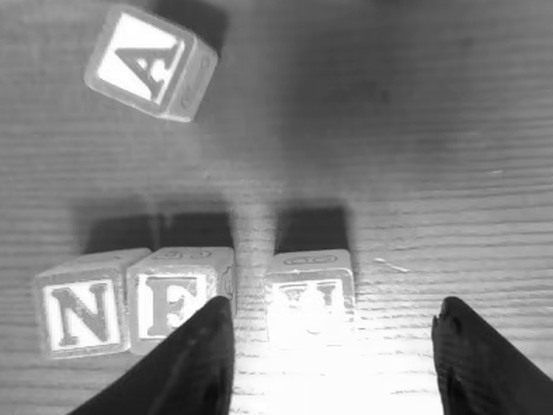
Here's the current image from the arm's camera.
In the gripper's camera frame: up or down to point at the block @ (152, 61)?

up

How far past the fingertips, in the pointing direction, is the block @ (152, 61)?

7.8cm

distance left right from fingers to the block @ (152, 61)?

left: 5.8cm

